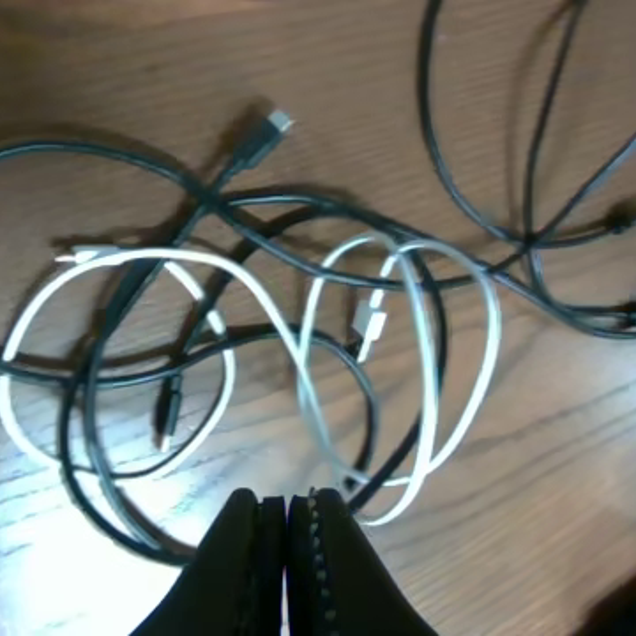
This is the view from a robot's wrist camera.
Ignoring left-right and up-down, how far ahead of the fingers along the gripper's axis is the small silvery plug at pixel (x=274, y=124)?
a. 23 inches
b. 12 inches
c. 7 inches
c
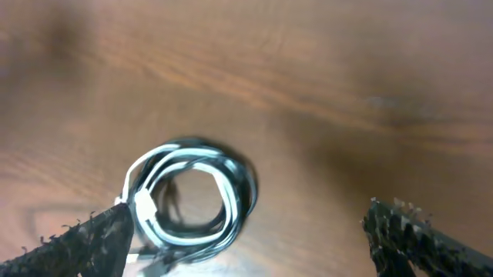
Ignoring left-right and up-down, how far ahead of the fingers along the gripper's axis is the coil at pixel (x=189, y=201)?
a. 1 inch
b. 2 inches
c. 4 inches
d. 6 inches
d
